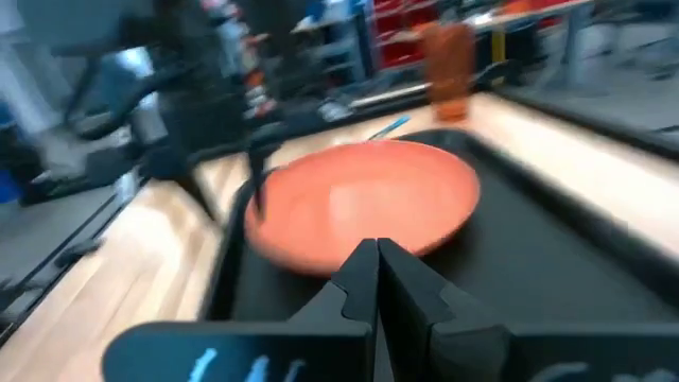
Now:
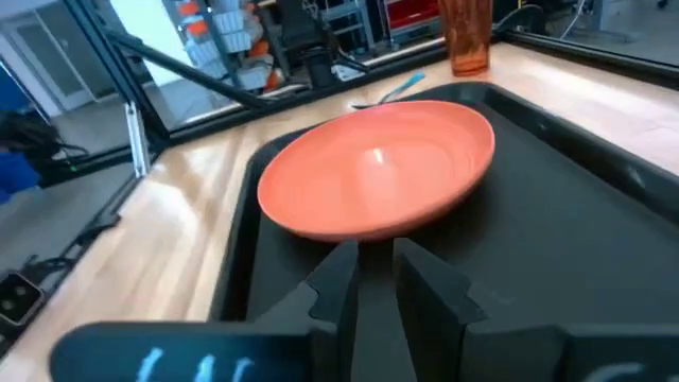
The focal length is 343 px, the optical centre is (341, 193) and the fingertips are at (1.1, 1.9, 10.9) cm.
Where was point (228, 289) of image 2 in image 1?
[211, 317]
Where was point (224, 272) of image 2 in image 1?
[207, 300]
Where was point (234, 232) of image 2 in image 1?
[219, 263]
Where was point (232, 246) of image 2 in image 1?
[216, 276]
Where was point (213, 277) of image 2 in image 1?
[195, 306]
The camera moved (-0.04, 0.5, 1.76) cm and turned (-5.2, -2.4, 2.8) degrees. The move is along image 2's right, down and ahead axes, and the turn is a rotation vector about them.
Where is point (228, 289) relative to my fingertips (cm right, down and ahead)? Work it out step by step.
In image 1: (211, 317)
Lens distortion: small
Without the rotation = (211, 317) rotated by (5.2, 2.4, -2.8) degrees = (236, 287)
Parallax in x = 236 - 228 = 8 px, too small to triangulate
Depth ≈ 27.4 cm
Right of the camera = (x - centre x) × depth / focal length = (228 - 341) × 27.4 / 343 = -9.0 cm
Down from the camera = (y - centre y) × depth / focal length = (289 - 193) × 27.4 / 343 = 7.7 cm
Offset = (right, down, depth) - fingertips = (-9.0, 7.7, 27.4) - (1.1, 1.9, 10.9) = (-10.1, 5.8, 16.5) cm
Would the fingertips close on that exact spot? no
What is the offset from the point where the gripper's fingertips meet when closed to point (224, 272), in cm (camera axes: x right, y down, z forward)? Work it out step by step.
In image 1: (207, 300)
Lens distortion: small
Without the rotation = (207, 300) rotated by (5.2, 2.4, -2.8) degrees = (231, 271)
Parallax in x = 231 - 224 = 7 px, too small to triangulate
Depth ≈ 28.8 cm
Right of the camera = (x - centre x) × depth / focal length = (224 - 341) × 28.8 / 343 = -9.8 cm
Down from the camera = (y - centre y) × depth / focal length = (272 - 193) × 28.8 / 343 = 6.6 cm
Offset = (right, down, depth) - fingertips = (-9.8, 6.6, 28.8) - (1.1, 1.9, 10.9) = (-10.9, 4.7, 17.9) cm
Would the fingertips close on that exact spot? no
